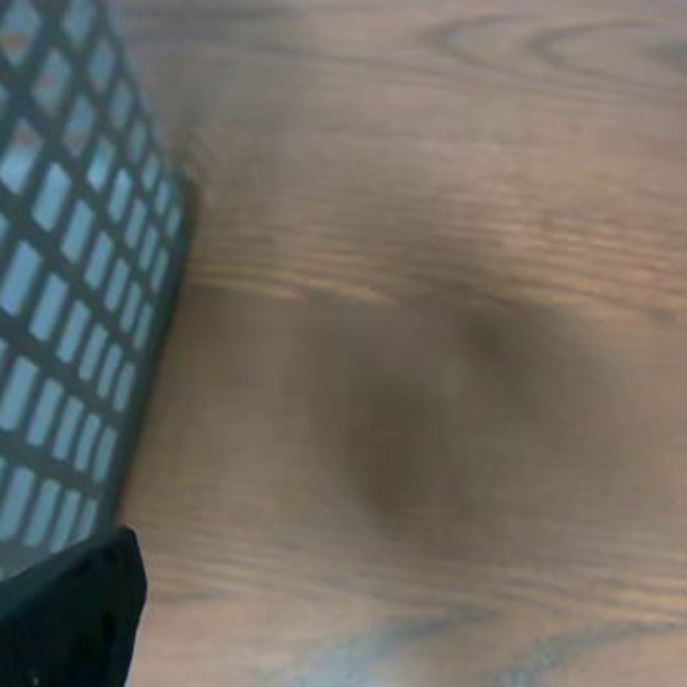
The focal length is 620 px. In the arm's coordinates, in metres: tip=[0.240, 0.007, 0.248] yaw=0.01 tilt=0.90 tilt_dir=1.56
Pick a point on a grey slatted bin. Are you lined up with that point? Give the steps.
Grey slatted bin: at (4, 231)
Spot straight below the gripper: (419, 617)
Gap right in the picture ~ -0.147 m
Gap up in the picture ~ 0.115 m
Picture right, in the arm's axes = (cos(yaw), sin(yaw)) = (cos(0.01), sin(0.01)) = (1.000, 0.010)
Picture up, in the arm's axes = (-sin(yaw), cos(yaw)) = (-0.010, 1.000)
Move = gap right * picture right + gap up * picture up = -0.147 * (1.000, 0.010) + 0.115 * (-0.010, 1.000) = (-0.148, 0.114) m
Goal = tip + move = (0.240, 0.007) + (-0.148, 0.114) = (0.092, 0.121) m
Distance to move = sqrt((-0.148)**2 + 0.114**2) = 0.187 m
Lined up (within 0.02 m)? 0.187 >= 0.02, so no
